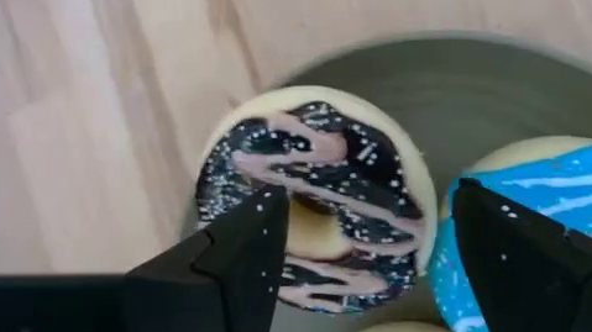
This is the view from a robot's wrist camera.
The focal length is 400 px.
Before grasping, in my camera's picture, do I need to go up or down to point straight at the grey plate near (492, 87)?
up
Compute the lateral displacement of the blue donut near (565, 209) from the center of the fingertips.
5.7 cm right
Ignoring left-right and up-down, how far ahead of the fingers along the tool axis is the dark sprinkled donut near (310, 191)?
0.7 cm
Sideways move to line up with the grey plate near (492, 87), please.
4.8 cm right
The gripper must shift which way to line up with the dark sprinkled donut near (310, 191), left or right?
left
